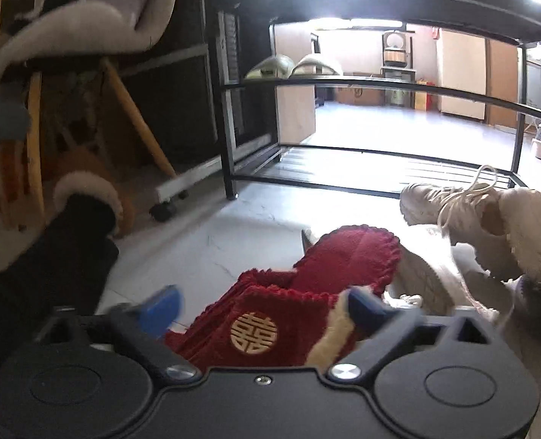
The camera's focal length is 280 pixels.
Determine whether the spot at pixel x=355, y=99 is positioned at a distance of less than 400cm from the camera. Yes
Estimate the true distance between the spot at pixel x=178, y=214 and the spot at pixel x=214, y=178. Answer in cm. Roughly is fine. 21cm
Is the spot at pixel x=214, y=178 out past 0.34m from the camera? Yes
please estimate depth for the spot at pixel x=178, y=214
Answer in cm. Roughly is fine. 60cm
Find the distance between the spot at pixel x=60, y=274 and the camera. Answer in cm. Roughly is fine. 31cm
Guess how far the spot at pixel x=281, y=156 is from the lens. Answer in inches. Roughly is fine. 35in
